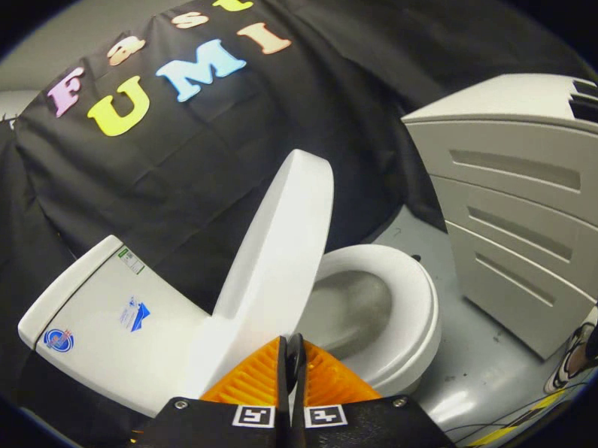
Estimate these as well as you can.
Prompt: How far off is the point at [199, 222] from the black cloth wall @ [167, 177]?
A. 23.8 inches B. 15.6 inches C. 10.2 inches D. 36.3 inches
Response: C

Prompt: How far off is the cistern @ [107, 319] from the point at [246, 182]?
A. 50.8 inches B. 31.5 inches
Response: B

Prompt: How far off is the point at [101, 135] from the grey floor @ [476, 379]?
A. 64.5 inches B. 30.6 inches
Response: A

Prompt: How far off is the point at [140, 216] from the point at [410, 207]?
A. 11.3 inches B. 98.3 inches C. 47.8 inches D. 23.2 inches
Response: C

